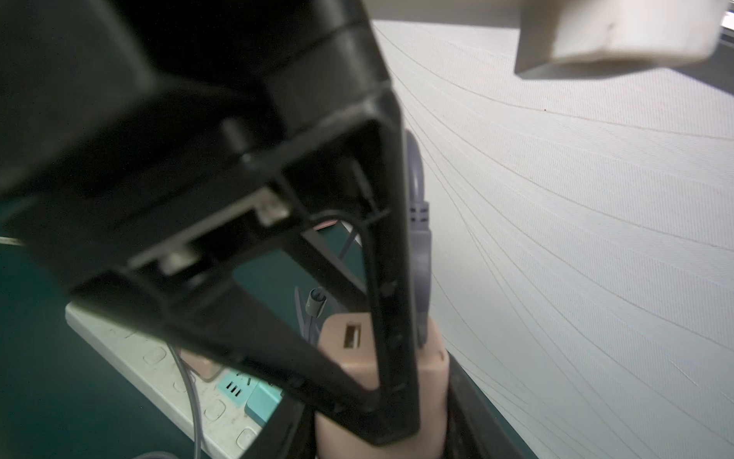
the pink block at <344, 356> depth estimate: 0.07 metres
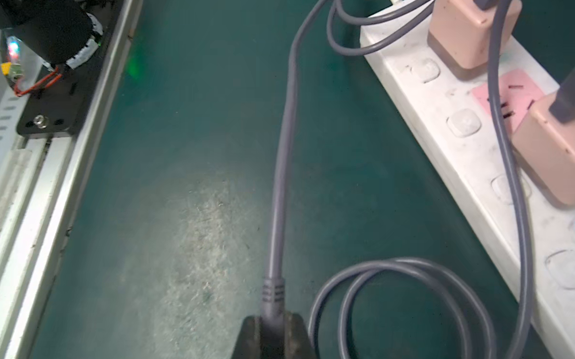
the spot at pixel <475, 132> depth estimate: 0.20 metres
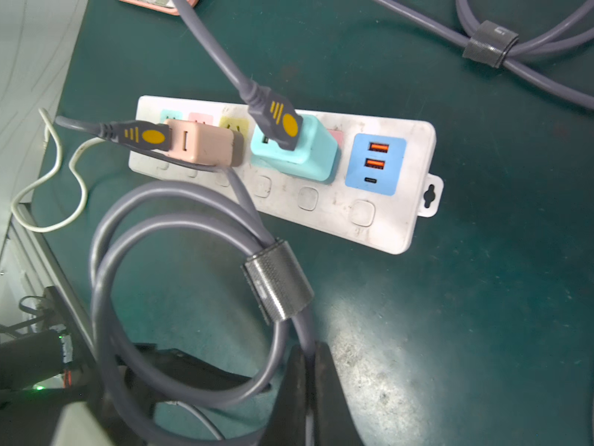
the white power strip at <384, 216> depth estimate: 0.16 metres
